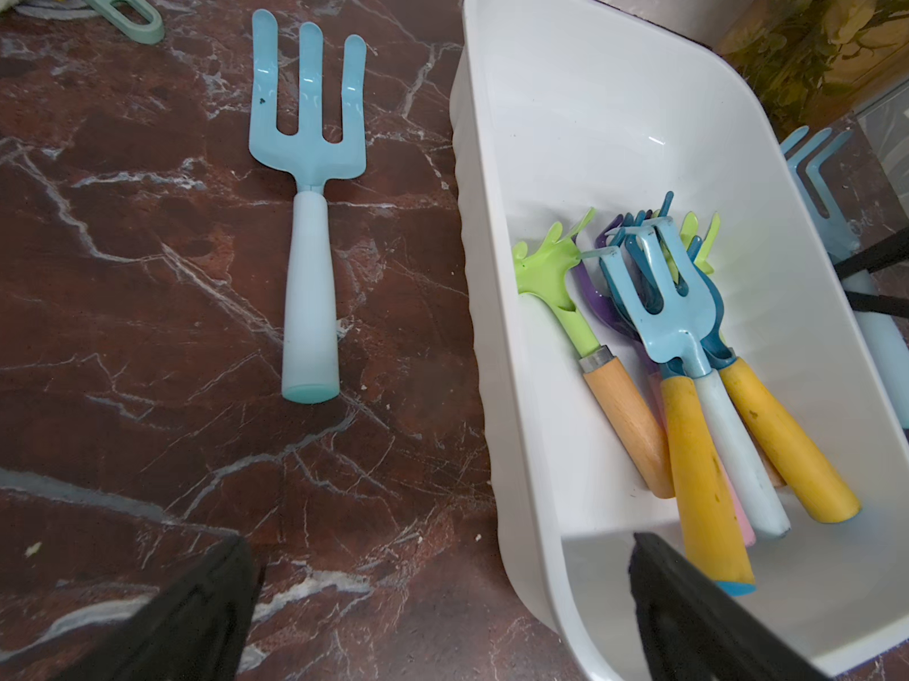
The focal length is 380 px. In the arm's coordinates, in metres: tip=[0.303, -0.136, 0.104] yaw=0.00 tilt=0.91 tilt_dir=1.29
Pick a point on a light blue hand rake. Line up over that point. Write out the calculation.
Light blue hand rake: at (319, 162)
Going straight down, the gripper lands at: (372, 532)
Offset right in the image ≈ -0.045 m
Offset up in the image ≈ 0.181 m
Image right, in the arm's axes = (cos(yaw), sin(yaw)) = (cos(0.00), sin(0.00)) = (1.000, 0.000)
Image up, in the arm's axes = (-sin(yaw), cos(yaw)) = (0.000, 1.000)
Move = offset right × image right + offset up × image up = -0.045 × (1.000, 0.000) + 0.181 × (0.000, 1.000) = (-0.045, 0.181) m
New position = tip + move = (0.303, -0.136) + (-0.045, 0.181) = (0.258, 0.045) m
Distance to move = √((-0.045)² + 0.181²) = 0.187 m
Lined up before moving (within 0.02 m)? 0.187 ≥ 0.02, so no
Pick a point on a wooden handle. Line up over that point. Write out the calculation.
Wooden handle: at (803, 466)
Going straight down, the gripper lands at: (372, 532)
Offset right in the image ≈ 0.248 m
Offset up in the image ≈ 0.029 m
Image right, in the arm's axes = (cos(yaw), sin(yaw)) = (cos(0.00), sin(0.00)) = (1.000, 0.000)
Image up, in the arm's axes = (-sin(yaw), cos(yaw)) = (0.000, 1.000)
Move = offset right × image right + offset up × image up = 0.248 × (1.000, 0.000) + 0.029 × (0.000, 1.000) = (0.248, 0.029) m
New position = tip + move = (0.303, -0.136) + (0.248, 0.029) = (0.551, -0.107) m
Distance to move = √(0.248² + 0.029²) = 0.250 m
Lined up before moving (within 0.02 m)? 0.250 ≥ 0.02, so no
